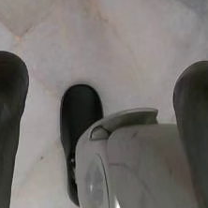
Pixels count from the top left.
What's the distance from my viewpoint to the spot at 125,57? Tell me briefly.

The distance from the camera to the spot at 125,57 is 650 millimeters.

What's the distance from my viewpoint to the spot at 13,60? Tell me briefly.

The distance from the camera to the spot at 13,60 is 100 millimeters.

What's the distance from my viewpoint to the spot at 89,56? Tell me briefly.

The distance from the camera to the spot at 89,56 is 643 millimeters.

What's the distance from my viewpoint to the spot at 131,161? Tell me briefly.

The distance from the camera to the spot at 131,161 is 221 millimeters.

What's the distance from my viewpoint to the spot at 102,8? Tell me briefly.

The distance from the camera to the spot at 102,8 is 640 millimeters.

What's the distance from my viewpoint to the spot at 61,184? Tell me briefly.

The distance from the camera to the spot at 61,184 is 651 millimeters.

